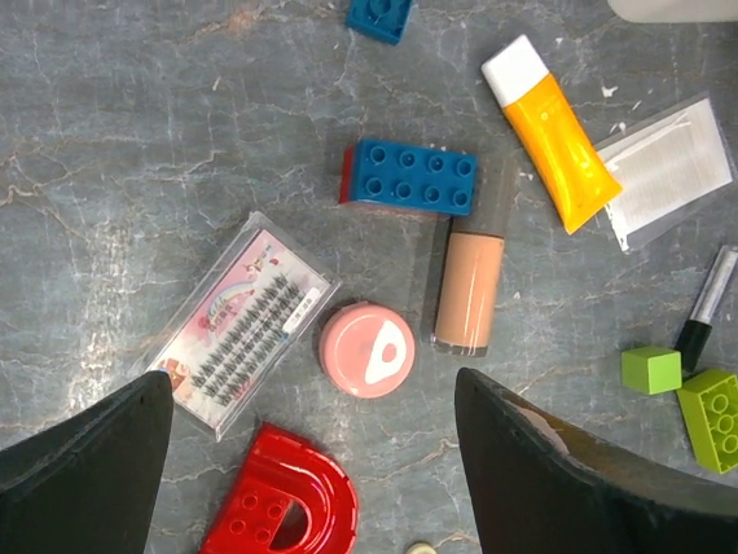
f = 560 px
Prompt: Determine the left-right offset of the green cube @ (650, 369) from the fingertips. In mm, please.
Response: Something like 216 mm right.

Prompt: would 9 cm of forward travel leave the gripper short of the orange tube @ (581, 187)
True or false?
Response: True

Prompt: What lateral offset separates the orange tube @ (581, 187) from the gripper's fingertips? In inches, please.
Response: It comes to 6.5 in right.

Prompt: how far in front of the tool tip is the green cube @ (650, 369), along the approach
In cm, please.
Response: Roughly 11.6 cm.

